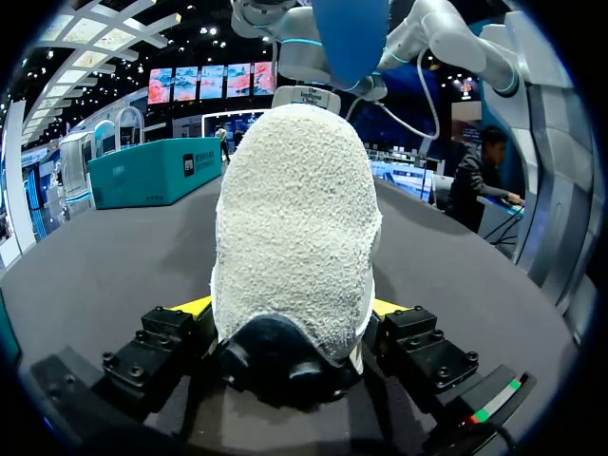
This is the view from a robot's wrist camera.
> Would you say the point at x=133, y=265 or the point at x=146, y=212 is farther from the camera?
The point at x=146, y=212 lies farther out.
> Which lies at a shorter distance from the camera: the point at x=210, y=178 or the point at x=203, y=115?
The nearer one is the point at x=210, y=178.
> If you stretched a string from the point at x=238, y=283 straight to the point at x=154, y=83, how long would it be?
Close to 686 centimetres.
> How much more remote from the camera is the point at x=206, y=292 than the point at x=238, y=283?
by 10 centimetres
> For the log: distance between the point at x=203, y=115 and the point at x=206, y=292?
That's roughly 586 centimetres.
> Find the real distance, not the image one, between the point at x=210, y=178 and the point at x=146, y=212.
28 centimetres
